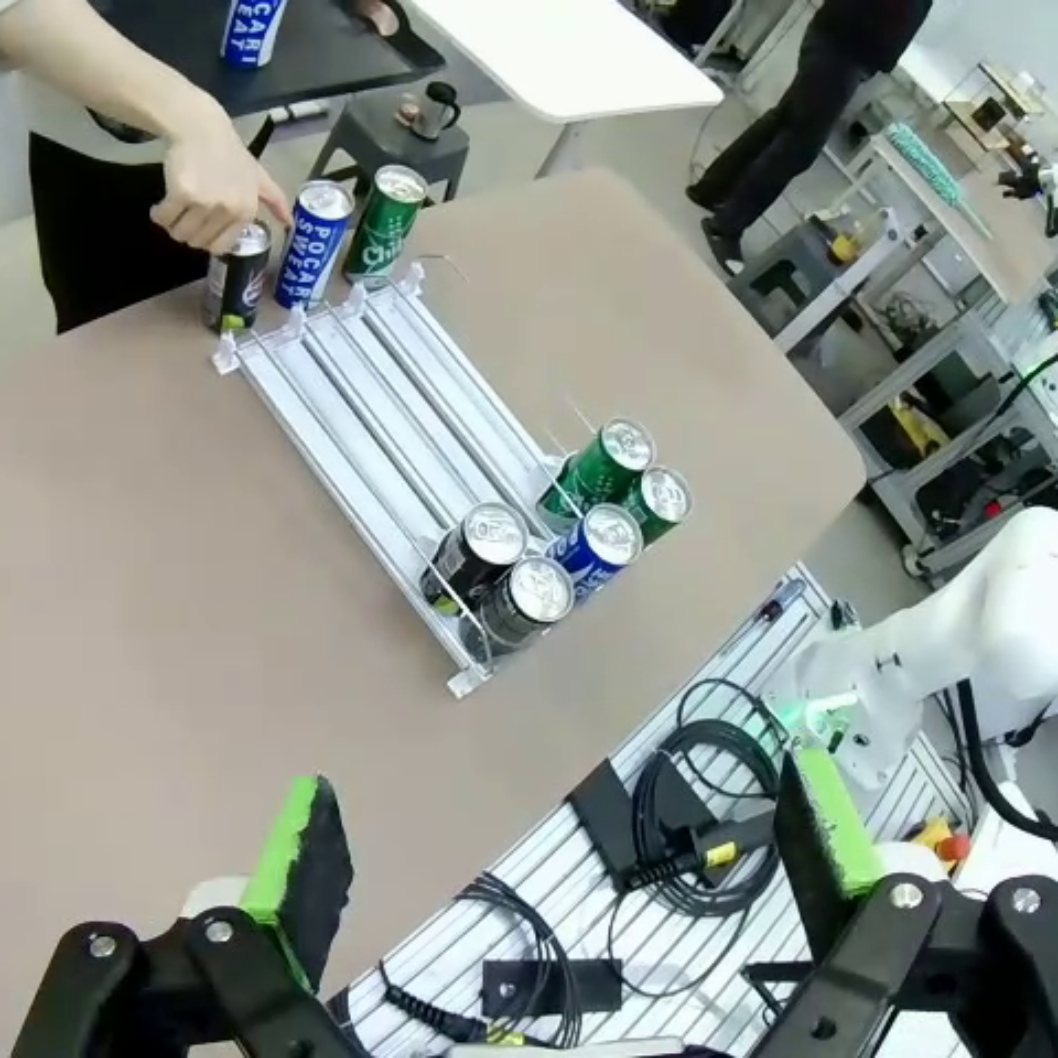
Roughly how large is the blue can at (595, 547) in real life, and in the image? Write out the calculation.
True size ≈ 6.6 cm
Edge pixels: (567, 570), (633, 518)
Size in the image = √((633 - 567)² + (570 - 518)²) = 84 px
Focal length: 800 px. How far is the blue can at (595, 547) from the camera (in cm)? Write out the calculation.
Distance from the camera = focal length × true size / size in the image = 800 × 6.6 / 84 = 62.9 cm
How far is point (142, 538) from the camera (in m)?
0.600
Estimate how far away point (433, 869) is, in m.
0.590
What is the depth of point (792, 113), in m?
2.232
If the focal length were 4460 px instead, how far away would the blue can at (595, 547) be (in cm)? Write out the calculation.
Distance from the camera = focal length × true size / size in the image = 4460 × 6.6 / 84 = 350.4 cm
